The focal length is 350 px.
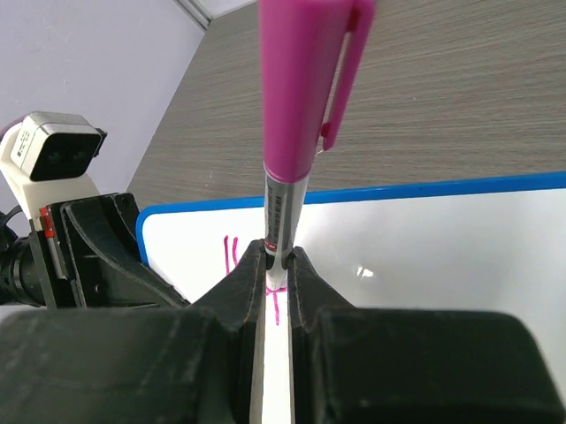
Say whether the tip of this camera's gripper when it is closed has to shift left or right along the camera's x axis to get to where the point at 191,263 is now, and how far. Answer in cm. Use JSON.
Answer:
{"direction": "left", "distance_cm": 5.6}

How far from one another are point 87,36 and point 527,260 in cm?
75.3

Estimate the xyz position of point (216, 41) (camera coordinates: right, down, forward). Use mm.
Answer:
(-136, -340, 686)

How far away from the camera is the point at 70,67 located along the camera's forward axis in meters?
0.61

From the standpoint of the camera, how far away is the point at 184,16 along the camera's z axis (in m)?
0.76

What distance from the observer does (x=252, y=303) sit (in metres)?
0.08

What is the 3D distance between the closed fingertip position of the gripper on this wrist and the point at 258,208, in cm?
4.4

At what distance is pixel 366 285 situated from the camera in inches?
6.60

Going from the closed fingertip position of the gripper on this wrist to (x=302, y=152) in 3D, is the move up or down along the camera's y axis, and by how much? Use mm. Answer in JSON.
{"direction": "up", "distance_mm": 31}

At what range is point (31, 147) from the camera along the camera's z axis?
0.711ft

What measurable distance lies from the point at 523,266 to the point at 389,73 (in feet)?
0.99

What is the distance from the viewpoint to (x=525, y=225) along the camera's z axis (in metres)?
0.13

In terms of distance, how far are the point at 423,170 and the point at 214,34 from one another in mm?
576

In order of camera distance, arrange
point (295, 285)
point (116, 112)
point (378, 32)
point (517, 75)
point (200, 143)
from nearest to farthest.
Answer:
point (295, 285), point (517, 75), point (378, 32), point (200, 143), point (116, 112)

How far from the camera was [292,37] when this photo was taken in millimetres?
49

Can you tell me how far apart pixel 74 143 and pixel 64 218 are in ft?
0.17

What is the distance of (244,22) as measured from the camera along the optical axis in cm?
64.7

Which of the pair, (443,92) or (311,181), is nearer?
(443,92)

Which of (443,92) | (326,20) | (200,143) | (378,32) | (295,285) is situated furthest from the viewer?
(200,143)

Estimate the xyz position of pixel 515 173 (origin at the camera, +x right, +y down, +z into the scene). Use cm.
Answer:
(17.8, -2.9, 26.4)

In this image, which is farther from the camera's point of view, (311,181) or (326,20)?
(311,181)

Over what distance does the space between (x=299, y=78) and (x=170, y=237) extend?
0.620 feet

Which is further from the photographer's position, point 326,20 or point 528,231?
point 528,231

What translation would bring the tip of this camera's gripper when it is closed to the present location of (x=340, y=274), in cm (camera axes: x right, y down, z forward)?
(3.1, 1.3, 2.3)

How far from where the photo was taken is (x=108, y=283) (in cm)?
23.8

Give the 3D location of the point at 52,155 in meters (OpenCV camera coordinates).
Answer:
(-0.152, -0.037, 0.225)

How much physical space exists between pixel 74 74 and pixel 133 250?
0.53m
